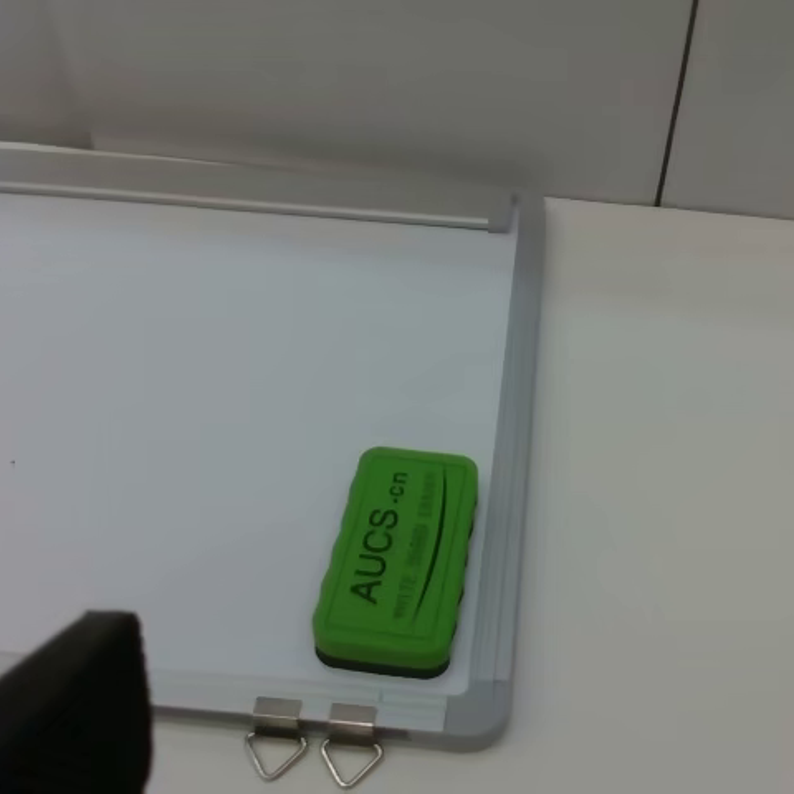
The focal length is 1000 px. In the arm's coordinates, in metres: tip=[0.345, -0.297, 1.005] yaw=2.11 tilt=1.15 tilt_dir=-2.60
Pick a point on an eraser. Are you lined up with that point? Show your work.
Eraser: at (397, 559)
Spot straight below the gripper: below the image
Gap right in the image ≈ -0.022 m
Gap up in the image ≈ 0.195 m
Image right, in the arm's axes = (cos(yaw), sin(yaw)) = (cos(2.11), sin(2.11)) = (-0.513, 0.858)
Image up, in the arm's axes = (-sin(yaw), cos(yaw)) = (-0.858, -0.513)
Move = gap right × image right + gap up × image up = -0.022 × (-0.513, 0.858) + 0.195 × (-0.858, -0.513) = (-0.156, -0.119) m
New position = tip + move = (0.345, -0.297) + (-0.156, -0.119) = (0.189, -0.416) m
Length of the move = √((-0.156)² + (-0.119)²) = 0.196 m
Lined up (within 0.02 m)? 0.196 ≥ 0.02, so no
